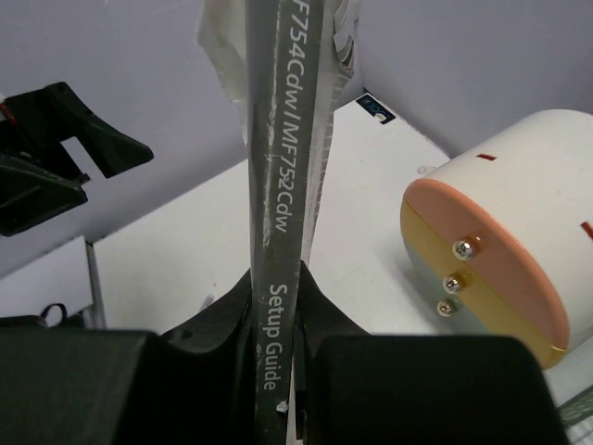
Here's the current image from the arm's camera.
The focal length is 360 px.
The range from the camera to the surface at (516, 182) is 32.8 cm.
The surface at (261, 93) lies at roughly 6.7 cm from the camera.
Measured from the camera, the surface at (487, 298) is 37.3 cm away.
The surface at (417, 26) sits 60.2 cm from the camera.
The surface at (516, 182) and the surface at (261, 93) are 33.4 cm apart.
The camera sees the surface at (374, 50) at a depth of 75.1 cm.
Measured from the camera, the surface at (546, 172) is 32.6 cm away.
